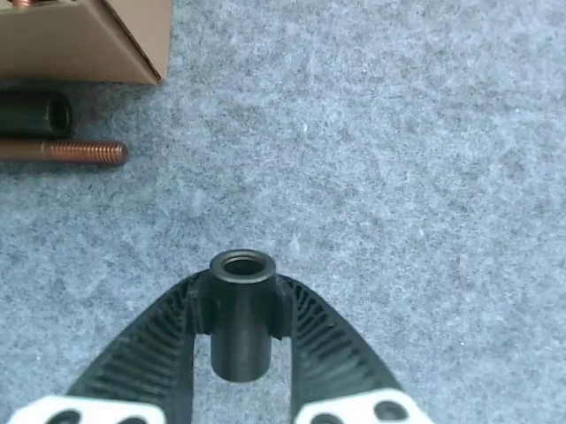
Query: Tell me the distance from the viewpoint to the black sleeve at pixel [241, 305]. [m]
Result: 0.108 meters
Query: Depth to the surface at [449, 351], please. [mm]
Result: 158 millimeters
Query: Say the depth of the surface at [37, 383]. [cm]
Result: 16.1 centimeters
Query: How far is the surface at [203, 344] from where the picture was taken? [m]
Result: 0.160 meters
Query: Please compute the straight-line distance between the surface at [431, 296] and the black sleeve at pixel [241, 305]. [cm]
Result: 8.8 centimeters
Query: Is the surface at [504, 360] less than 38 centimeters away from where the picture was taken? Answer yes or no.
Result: yes
